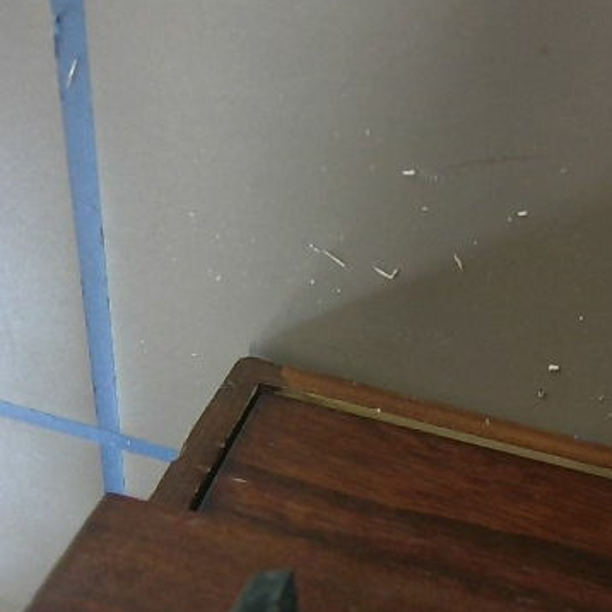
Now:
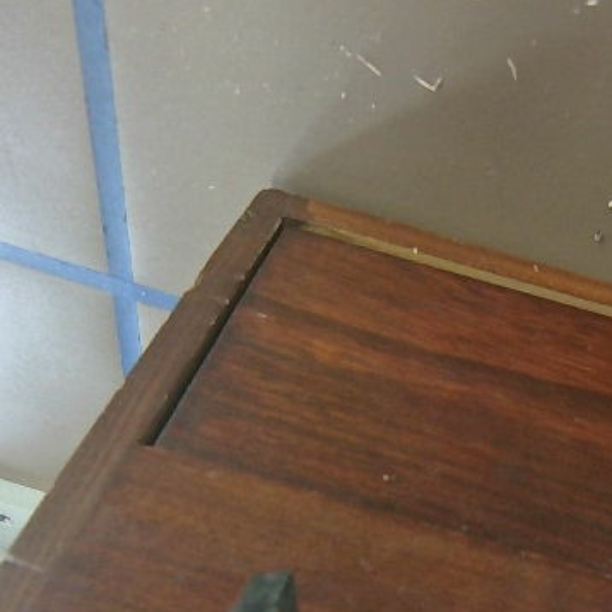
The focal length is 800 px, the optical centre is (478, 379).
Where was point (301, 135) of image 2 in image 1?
[275, 313]
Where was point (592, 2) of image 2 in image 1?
[522, 213]
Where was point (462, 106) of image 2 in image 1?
[416, 291]
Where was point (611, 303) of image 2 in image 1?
[555, 452]
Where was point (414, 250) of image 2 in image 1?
[377, 410]
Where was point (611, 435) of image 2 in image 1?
[555, 580]
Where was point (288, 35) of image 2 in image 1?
[263, 234]
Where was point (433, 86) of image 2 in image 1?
[390, 275]
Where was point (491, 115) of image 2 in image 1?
[442, 297]
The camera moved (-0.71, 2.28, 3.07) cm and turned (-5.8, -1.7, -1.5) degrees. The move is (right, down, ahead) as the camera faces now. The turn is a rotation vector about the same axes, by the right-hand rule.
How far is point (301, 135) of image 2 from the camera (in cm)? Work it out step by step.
Match in image 1: (275, 313)
Lens distortion: small
With the camera's turn undone = (275, 313) rotated by (5.8, 1.7, 1.5) degrees = (300, 226)
Shift in y = 226 - 135 = 91 px
Pixels from centre = 226 - 379 = -153 px
Depth = (focal length * move down - pixels from centre * move ahead) / shift = (800 * 2.28 - (-153) * 3.07) / 91 = (1824 - (-469.71)) / 91 = 2293.71 / 91 = 25.2 cm
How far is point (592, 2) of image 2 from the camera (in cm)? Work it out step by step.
Match in image 1: (522, 213)
Lens distortion: small
With the camera's turn undone = (522, 213) rotated by (5.8, 1.7, 1.5) degrees = (553, 128)
Shift in y = 128 - 2 = 126 px
Pixels from centre = 128 - 379 = -251 px
Depth = (focal length * move down - pixels from centre * move ahead) / shift = (800 * 2.28 - (-251) * 3.07) / 126 = (1824 - (-770.57)) / 126 = 2594.57 / 126 = 20.6 cm
